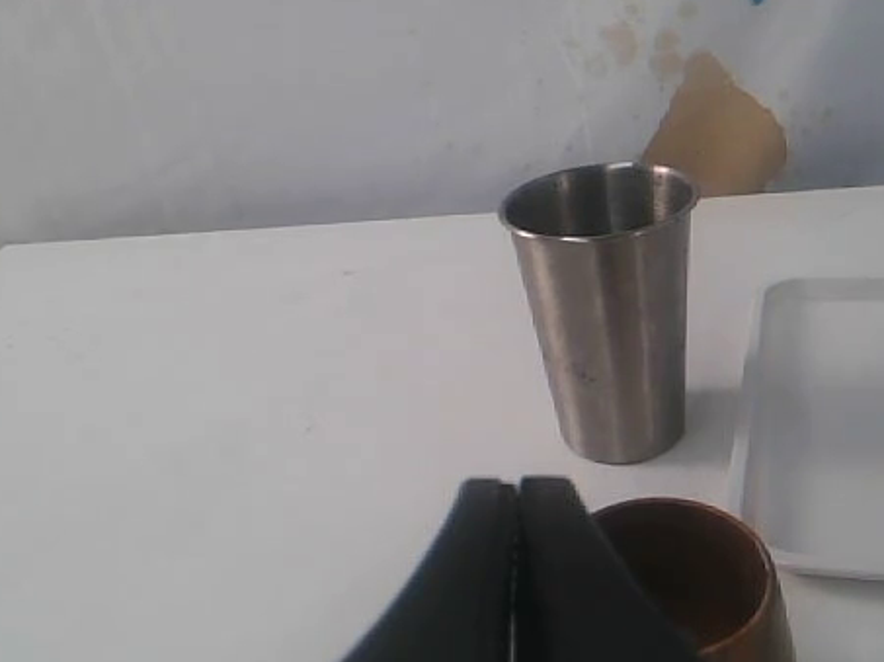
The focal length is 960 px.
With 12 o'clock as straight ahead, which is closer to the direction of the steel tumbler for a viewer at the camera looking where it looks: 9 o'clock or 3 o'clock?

3 o'clock

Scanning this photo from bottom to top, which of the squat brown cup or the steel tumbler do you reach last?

the steel tumbler

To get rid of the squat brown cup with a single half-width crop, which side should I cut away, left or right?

right

